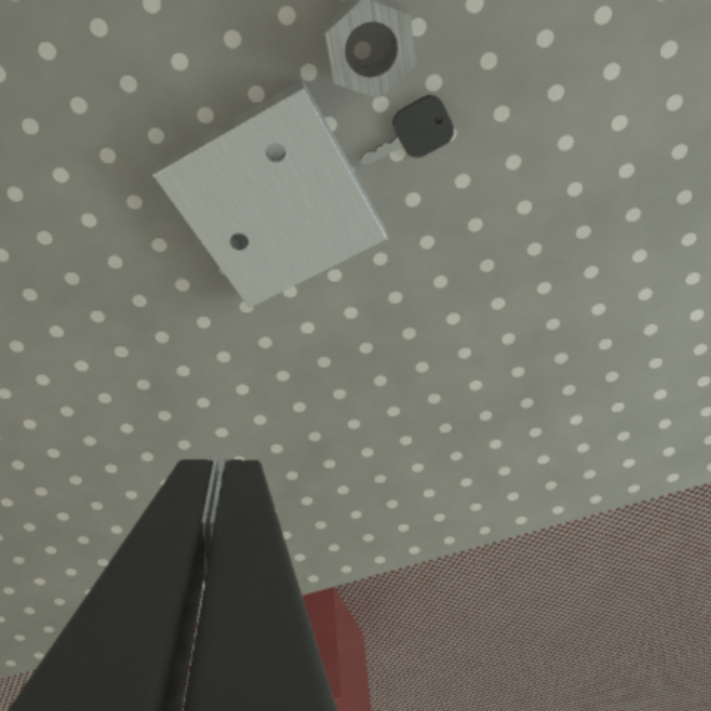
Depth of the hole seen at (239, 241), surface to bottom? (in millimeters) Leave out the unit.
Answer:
11
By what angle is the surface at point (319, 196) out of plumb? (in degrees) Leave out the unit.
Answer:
90
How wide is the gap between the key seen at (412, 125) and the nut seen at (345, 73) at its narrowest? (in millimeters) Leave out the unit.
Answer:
18
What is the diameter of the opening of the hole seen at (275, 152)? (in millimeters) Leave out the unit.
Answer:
10
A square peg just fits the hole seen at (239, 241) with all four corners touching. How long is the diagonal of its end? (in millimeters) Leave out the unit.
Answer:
10
